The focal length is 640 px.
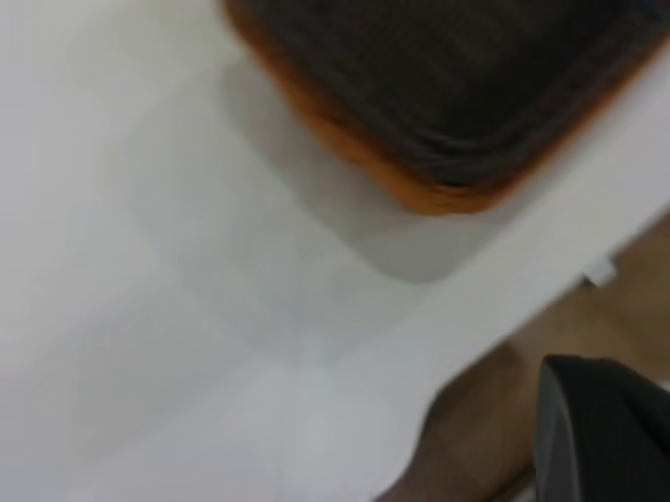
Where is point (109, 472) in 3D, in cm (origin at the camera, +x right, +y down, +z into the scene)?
(-13.4, 12.3, 37.3)

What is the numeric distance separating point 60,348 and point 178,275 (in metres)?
0.081

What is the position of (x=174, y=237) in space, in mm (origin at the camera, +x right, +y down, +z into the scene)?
(-107, -14, 408)

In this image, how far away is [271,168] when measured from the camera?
1.384 ft

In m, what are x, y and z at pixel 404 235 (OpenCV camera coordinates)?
(0.040, -0.015, 0.412)

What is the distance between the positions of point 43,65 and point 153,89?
0.247 feet

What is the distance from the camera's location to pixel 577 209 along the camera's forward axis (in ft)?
1.393

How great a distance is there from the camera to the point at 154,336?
1.289 feet

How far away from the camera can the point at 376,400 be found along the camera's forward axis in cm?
38.8

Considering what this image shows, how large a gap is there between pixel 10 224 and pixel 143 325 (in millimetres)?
108

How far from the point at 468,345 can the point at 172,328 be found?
0.183 metres

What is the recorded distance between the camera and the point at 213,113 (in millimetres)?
429

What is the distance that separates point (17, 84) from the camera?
1.408ft

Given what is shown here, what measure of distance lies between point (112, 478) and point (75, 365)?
0.070 metres

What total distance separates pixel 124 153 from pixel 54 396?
0.158 metres

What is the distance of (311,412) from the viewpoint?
385 millimetres

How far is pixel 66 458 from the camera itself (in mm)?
374

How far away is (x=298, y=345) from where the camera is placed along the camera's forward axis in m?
0.394
